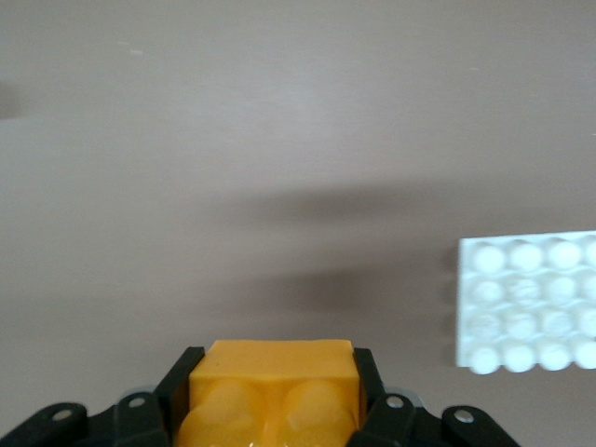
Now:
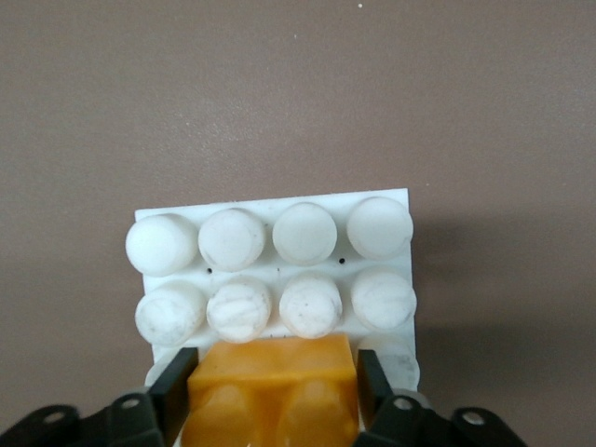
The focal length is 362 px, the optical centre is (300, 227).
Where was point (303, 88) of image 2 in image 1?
[561, 175]
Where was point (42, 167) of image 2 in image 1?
[411, 212]
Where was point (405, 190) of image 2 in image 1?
out of view
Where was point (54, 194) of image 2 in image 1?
[415, 227]
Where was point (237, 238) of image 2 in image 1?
[533, 256]
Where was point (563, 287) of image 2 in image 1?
out of view
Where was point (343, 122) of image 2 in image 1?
[579, 193]
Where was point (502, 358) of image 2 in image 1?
out of view
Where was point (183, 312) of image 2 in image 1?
[497, 292]
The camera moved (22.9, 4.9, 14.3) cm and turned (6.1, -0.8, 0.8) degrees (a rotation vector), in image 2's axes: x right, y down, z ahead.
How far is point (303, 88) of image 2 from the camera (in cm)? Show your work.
In image 1: (561, 175)
Lens distortion: small
Without the rotation = (561, 175) rotated by (-6.1, 0.8, -0.8) degrees = (566, 210)
Parallax in x = 566 - 303 = 263 px
Pixels from centre = 566 - 300 = 266 px
Depth = (focal length * move right - pixels from centre * move ahead) / parallax = (362 * 22.9 - 266 * 14.3) / 263 = (8289.8 - 3803.8) / 263 = 4486 / 263 = 17.1 cm
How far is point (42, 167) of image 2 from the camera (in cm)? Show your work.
In image 1: (411, 212)
Lens distortion: small
Without the rotation = (411, 212) rotated by (-6.1, 0.8, -0.8) degrees = (417, 249)
Parallax in x = 417 - 42 = 375 px
Pixels from centre = 417 - 300 = 117 px
Depth = (focal length * move right - pixels from centre * move ahead) / parallax = (362 * 22.9 - 117 * 14.3) / 375 = (8289.8 - 1673.1) / 375 = 6616.7 / 375 = 17.6 cm
